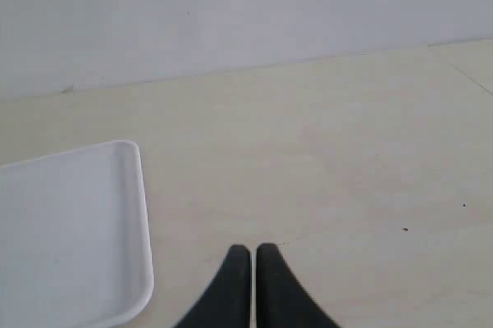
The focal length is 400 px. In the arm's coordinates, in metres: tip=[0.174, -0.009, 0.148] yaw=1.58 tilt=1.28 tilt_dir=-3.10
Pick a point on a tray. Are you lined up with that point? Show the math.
Tray: pixel (69, 230)
Going straight down, the gripper lands: below the picture
Gap right in the picture ≈ -0.186 m
Gap up in the picture ≈ 0.189 m
Picture right, in the arm's axes = (cos(yaw), sin(yaw)) = (cos(1.58), sin(1.58)) = (-0.009, 1.000)
Picture up, in the arm's axes = (-sin(yaw), cos(yaw)) = (-1.000, -0.009)
Move = gap right * picture right + gap up * picture up = -0.186 * (-0.009, 1.000) + 0.189 * (-1.000, -0.009) = (-0.187, -0.188) m
Target = tip + move = (0.174, -0.009) + (-0.187, -0.188) = (-0.013, -0.197) m
Length of the move = sqrt((-0.187)^2 + (-0.188)^2) = 0.265 m
Lined up (within 0.02 m)? 0.265 >= 0.02, so no
